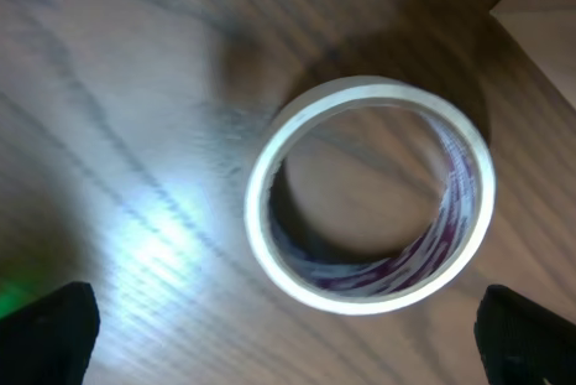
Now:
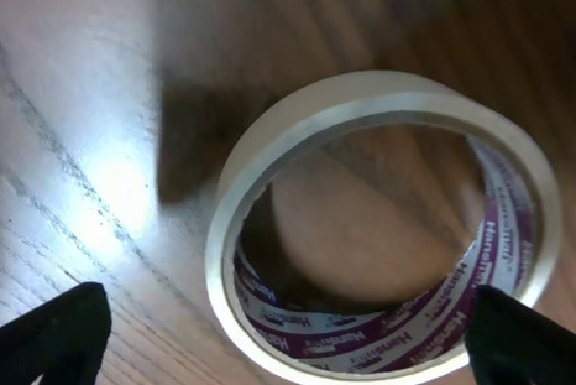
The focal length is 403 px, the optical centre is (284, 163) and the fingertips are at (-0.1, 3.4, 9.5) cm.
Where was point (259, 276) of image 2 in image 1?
[291, 241]
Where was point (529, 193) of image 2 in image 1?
[461, 141]
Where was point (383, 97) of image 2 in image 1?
[342, 92]
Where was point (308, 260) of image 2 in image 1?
[326, 225]
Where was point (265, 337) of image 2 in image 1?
[299, 274]
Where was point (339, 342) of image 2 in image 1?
[358, 280]
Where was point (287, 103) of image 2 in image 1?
[286, 109]
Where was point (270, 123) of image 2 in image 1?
[276, 122]
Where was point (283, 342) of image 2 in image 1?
[314, 281]
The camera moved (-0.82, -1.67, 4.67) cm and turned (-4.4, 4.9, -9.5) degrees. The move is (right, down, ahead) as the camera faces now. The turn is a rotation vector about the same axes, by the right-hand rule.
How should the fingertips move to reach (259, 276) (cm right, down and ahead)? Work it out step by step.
In image 1: (291, 241)
Lens distortion: small
Corrected for the turn = (291, 241) rotated by (4.4, -4.9, 9.5) degrees = (246, 207)
Disparity in y = 207 - 276 = -69 px
Pixels from centre = 207 - 163 = 44 px
Depth = (focal length · move down - pixels from centre · move ahead) / disparity = (403 · (-1.67) - 44 · 4.67) / (-69) = (-673.01 - 205.48) / (-69) = -878.49 / (-69) = 12.7 cm
Right of the camera = (x - centre x) · depth / focal length = (259 - 284) · 12.7 / 403 = -0.8 cm
Down from the camera = (y - centre y) · depth / focal length = (276 - 163) · 12.7 / 403 = 3.6 cm
Offset = (right, down, depth) - fingertips = (-0.8, 3.6, 12.7) - (-0.1, 3.4, 9.5) = (-0.7, 0.2, 3.2) cm
Between the fingers? no
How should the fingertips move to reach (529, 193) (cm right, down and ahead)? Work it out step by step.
In image 1: (461, 141)
Lens distortion: small
Corrected for the turn = (461, 141) rotated by (4.4, -4.9, 9.5) degrees = (426, 137)
Disparity in x = 426 - 529 = -103 px
Pixels from centre = 426 - 284 = 142 px
Depth = (focal length · move right - pixels from centre · move ahead) / disparity = (403 · (-0.82) - 142 · 4.67) / (-103) = (-330.46 - 663.14) / (-103) = -993.6 / (-103) = 9.6 cm
Right of the camera = (x - centre x) · depth / focal length = (529 - 284) · 9.6 / 403 = 5.8 cm
Down from the camera = (y - centre y) · depth / focal length = (193 - 163) · 9.6 / 403 = 0.7 cm
Offset = (right, down, depth) - fingertips = (5.8, 0.7, 9.6) - (-0.1, 3.4, 9.5) = (5.9, -2.7, 0.1) cm
Between the fingers? no
